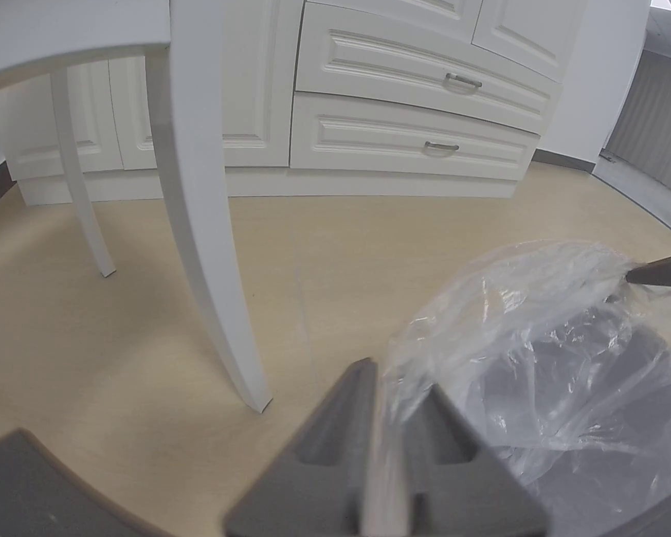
the spot at 290,213 depth value:
61.7 centimeters
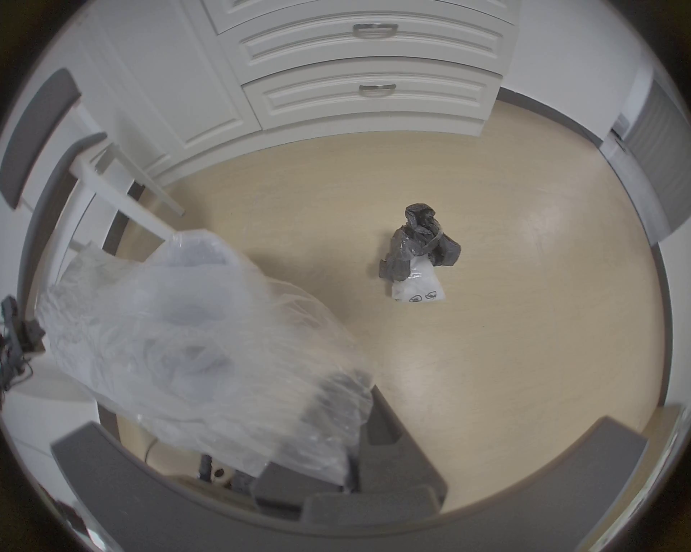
the spot at 510,359 depth value:
29.7 centimeters
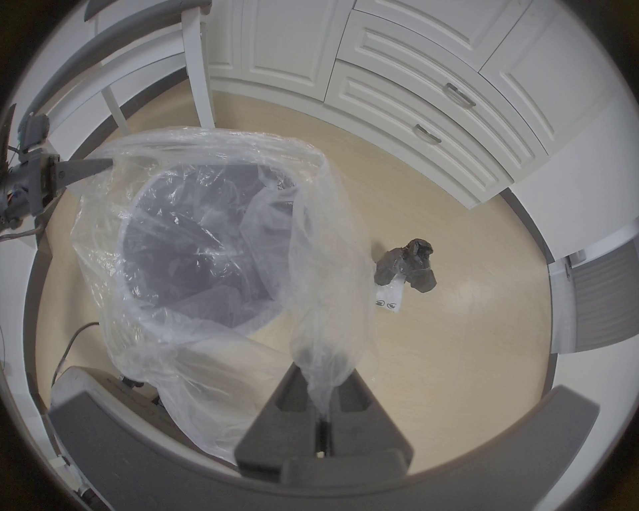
the spot at 366,218 depth value:
49.1 centimeters
